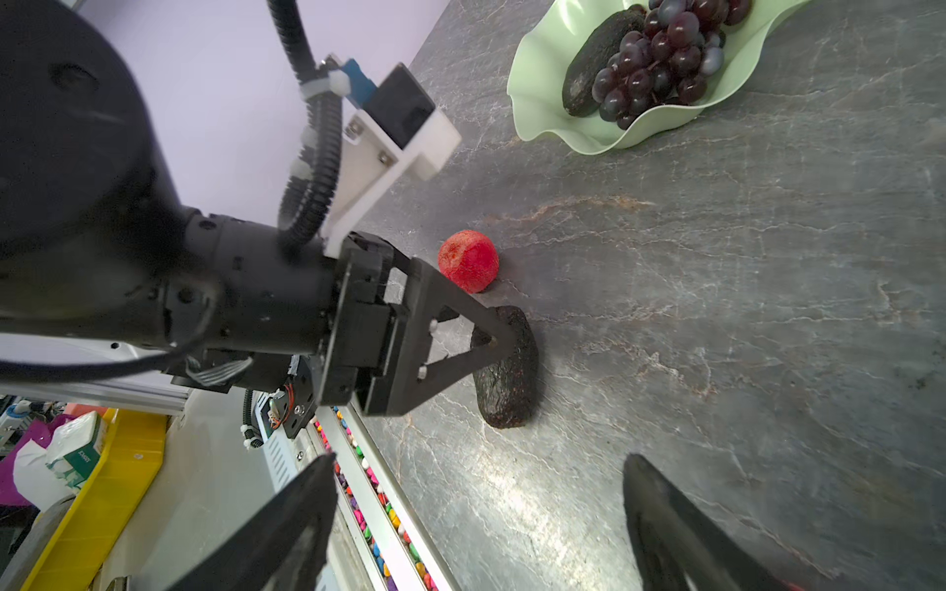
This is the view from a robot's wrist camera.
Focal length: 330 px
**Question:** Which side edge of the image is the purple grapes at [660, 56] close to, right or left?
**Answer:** right

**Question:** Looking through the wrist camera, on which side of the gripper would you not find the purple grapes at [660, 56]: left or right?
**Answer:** left

